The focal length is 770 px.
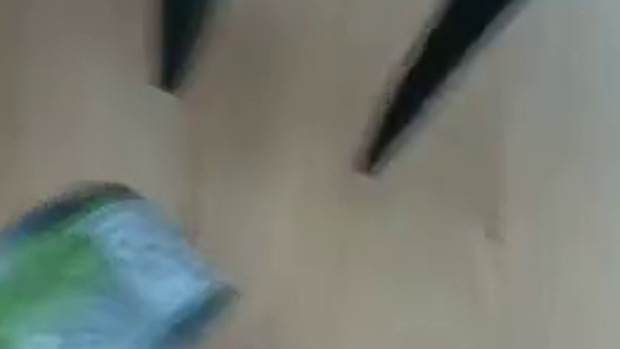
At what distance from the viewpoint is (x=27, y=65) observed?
208 mm

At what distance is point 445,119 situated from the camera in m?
0.225

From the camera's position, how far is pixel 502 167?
224 mm

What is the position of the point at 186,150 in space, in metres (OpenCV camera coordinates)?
(-0.034, -0.006, 0.210)

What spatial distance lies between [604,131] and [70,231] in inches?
6.51

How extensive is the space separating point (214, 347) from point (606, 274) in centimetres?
11.2

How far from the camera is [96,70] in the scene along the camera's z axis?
0.211m

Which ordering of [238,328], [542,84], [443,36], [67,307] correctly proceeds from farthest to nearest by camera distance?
[542,84], [238,328], [443,36], [67,307]

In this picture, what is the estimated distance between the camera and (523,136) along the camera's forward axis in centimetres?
22.8

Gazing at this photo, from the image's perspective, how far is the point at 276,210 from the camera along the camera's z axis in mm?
210

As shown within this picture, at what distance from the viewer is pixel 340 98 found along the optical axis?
221 millimetres

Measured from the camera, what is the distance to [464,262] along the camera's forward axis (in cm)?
21.5

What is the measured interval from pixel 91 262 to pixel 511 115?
5.67 inches

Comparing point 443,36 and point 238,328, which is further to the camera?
point 238,328

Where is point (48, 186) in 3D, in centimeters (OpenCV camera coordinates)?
(-7.0, 0.3, 20.0)

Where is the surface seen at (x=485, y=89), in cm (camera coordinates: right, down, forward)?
(5.0, -2.4, 23.0)

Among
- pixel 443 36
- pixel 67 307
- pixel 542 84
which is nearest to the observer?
pixel 67 307

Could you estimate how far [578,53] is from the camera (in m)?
0.238

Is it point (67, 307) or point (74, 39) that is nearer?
point (67, 307)

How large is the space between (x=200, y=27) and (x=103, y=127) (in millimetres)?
65

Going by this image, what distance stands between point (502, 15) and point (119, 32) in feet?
0.369

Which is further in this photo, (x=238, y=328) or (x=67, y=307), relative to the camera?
(x=238, y=328)

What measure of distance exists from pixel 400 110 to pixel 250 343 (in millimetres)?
79
